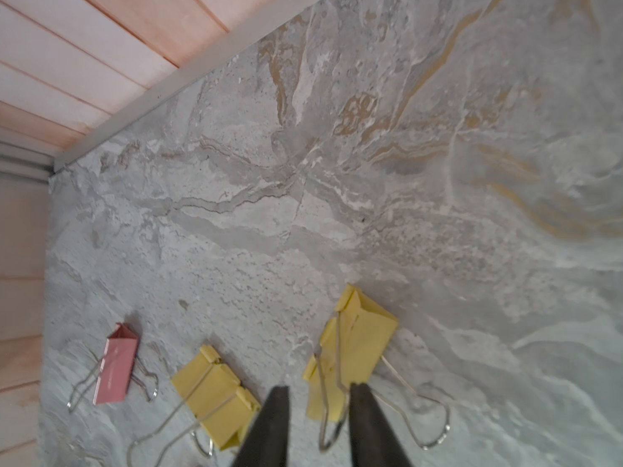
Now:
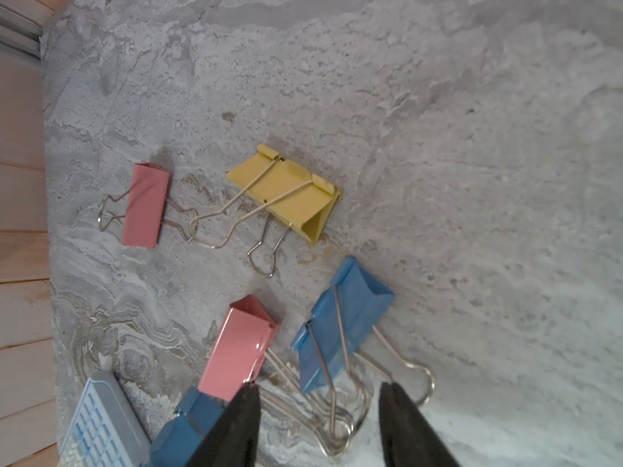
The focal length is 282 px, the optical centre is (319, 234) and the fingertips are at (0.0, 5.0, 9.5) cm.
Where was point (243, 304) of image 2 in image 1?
out of view
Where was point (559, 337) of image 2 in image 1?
out of view
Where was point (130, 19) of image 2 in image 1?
[117, 192]
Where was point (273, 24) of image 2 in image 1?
[217, 241]
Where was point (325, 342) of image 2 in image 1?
out of view
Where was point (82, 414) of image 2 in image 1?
out of view
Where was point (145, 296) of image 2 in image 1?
[114, 439]
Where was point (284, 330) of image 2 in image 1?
out of view
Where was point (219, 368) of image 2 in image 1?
out of view
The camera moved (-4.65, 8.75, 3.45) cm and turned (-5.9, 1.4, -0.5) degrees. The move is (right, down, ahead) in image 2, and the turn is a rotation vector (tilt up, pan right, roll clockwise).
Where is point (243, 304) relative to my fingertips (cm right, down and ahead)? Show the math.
In image 1: out of view, so can't triangulate
Depth ≈ 14.2 cm
Right of the camera ≈ -3.8 cm
Down from the camera ≈ 3.3 cm
From the fingertips = (right, down, depth) - fingertips = (-3.8, 3.3, 14.2) - (0.0, 5.0, 9.5) = (-3.8, -1.7, 4.7) cm
If I closed now, would that point be between the fingertips? no
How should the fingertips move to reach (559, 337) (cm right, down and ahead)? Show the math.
In image 1: out of view, so can't triangulate
Depth ≈ 9.2 cm
Right of the camera ≈ 7.9 cm
Down from the camera ≈ 3.2 cm
From the fingertips = (right, down, depth) - fingertips = (7.9, 3.2, 9.2) - (0.0, 5.0, 9.5) = (7.9, -1.8, -0.3) cm
If I closed now, would that point be between the fingertips? no
